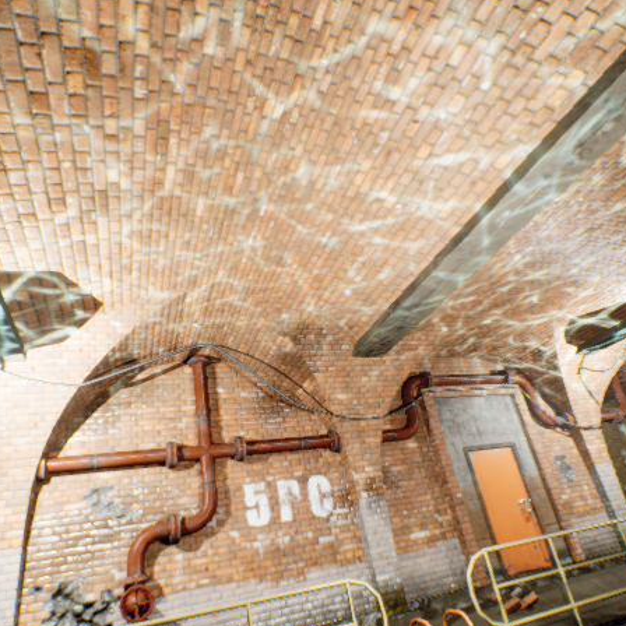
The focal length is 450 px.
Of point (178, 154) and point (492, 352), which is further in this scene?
point (492, 352)

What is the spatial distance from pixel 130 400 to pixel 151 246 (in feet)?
9.74

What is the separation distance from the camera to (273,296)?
19.6ft

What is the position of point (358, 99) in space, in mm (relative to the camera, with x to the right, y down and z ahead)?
(355, -1660, 3712)

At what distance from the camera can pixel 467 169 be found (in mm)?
4278

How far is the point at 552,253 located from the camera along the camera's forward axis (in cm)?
631

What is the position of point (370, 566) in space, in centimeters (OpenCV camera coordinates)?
(87, 382, 640)

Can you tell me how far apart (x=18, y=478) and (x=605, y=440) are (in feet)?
67.3

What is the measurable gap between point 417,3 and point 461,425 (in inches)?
276

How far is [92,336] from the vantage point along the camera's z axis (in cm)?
553

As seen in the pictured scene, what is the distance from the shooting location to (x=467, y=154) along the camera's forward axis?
414 centimetres

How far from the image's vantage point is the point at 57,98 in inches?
122

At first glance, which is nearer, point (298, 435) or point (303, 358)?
point (303, 358)

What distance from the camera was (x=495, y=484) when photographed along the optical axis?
7.96 metres

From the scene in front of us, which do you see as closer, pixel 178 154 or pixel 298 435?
pixel 178 154

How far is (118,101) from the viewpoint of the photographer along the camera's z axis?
10.8 ft

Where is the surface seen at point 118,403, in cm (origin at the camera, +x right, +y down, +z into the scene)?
(-290, 136, 651)

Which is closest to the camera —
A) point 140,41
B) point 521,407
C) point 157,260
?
point 140,41

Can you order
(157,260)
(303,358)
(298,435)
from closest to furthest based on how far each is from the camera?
(157,260) → (303,358) → (298,435)

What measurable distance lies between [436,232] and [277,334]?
8.93 ft

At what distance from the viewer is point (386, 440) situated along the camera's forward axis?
7600 millimetres

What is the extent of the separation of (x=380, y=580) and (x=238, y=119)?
6.25 meters

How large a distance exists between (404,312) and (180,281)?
9.51 feet
